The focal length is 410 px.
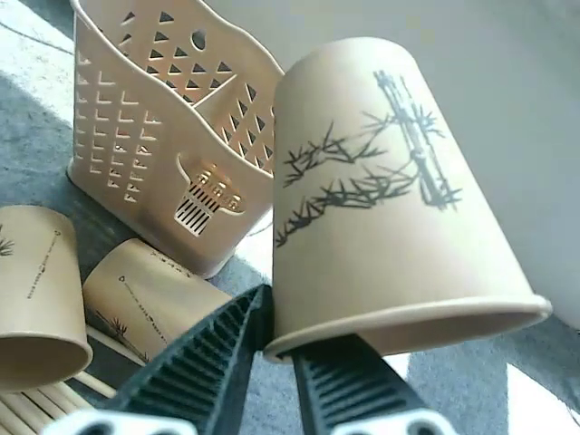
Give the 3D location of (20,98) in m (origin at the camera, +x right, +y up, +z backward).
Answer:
(-0.222, 0.095, -0.324)

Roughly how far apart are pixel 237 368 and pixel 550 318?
57.5cm

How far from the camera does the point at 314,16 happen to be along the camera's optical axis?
1.292ft

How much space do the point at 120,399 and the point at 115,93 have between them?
0.582 ft

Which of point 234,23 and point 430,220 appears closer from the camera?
point 430,220

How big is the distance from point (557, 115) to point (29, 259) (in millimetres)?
426

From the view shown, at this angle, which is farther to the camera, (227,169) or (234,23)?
(234,23)

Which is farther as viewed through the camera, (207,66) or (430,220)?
(207,66)

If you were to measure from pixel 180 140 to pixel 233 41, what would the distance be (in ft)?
0.25

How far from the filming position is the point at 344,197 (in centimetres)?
10.3

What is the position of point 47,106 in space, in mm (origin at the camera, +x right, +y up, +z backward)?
(-205, 90, -332)

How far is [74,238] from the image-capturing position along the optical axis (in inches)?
10.26

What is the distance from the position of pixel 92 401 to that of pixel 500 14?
41.5cm

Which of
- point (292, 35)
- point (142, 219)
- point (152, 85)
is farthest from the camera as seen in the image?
point (292, 35)

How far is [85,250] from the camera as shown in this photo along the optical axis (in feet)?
0.98

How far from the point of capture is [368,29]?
0.38 metres

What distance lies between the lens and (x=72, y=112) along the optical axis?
13.38 inches

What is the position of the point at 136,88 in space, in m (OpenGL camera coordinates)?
(-0.081, 0.064, -0.203)

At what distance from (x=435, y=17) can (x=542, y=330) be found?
409 millimetres

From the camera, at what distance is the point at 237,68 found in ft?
0.85

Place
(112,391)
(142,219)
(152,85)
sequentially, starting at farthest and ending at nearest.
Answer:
(142,219)
(112,391)
(152,85)

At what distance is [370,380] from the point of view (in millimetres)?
87

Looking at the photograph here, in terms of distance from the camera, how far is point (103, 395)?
264 millimetres
